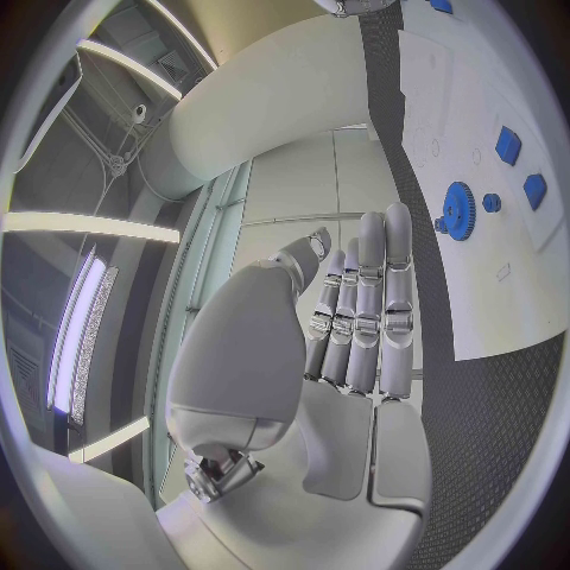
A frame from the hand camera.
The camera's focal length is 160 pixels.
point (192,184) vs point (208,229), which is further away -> point (208,229)
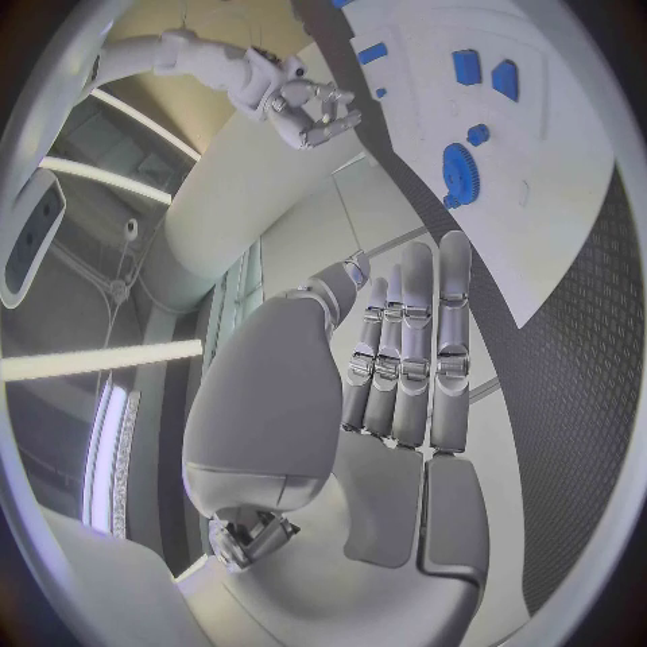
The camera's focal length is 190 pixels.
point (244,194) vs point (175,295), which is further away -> point (175,295)
